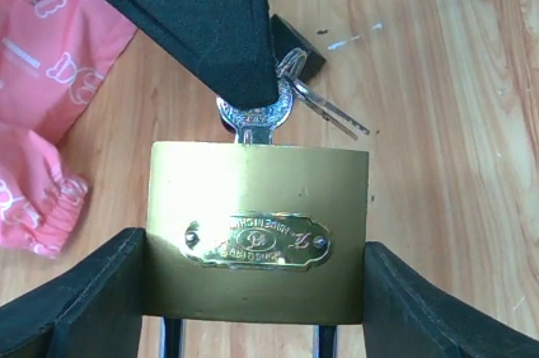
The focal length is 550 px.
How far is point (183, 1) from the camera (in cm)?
13.2
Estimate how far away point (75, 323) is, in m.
0.084
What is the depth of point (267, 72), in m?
0.137
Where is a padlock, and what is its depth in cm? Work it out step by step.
Pixel: (257, 207)
Edge pixels: (146, 229), (365, 237)
Size in pixels = √((365 − 146)² + (237 − 229)²) = 219 px
Real size ≈ 5.5 cm
Depth = focal length × real size / size in pixels = 550 × 5.5 / 219 = 13.8 cm
